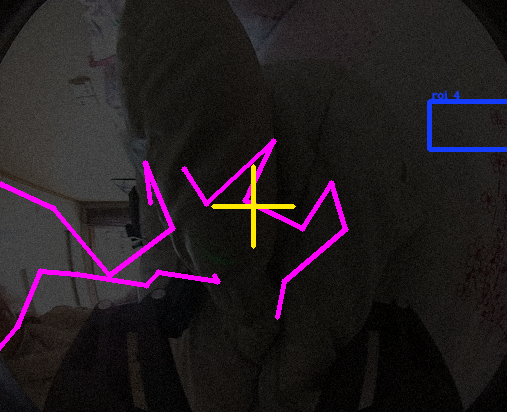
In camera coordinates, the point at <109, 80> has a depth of 0.311 m.
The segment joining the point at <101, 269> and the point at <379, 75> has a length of 4.637 m.
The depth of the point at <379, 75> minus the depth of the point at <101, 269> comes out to -2.984 m.
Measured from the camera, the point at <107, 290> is 3.048 m away.
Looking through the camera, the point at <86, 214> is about 2.808 m away.
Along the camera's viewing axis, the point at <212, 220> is 0.062 m out.
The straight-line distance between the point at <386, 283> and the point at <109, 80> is 0.616 m.
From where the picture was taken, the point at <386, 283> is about 0.089 m away.
